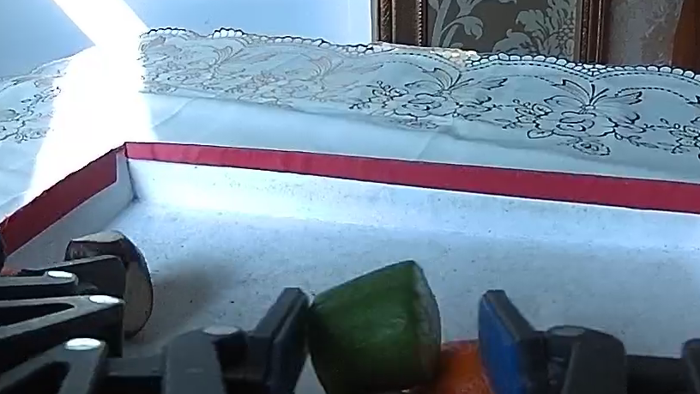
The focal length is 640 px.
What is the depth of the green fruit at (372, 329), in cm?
14.1
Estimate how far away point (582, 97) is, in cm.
50.9
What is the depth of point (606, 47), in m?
1.12
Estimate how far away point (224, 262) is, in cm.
28.2
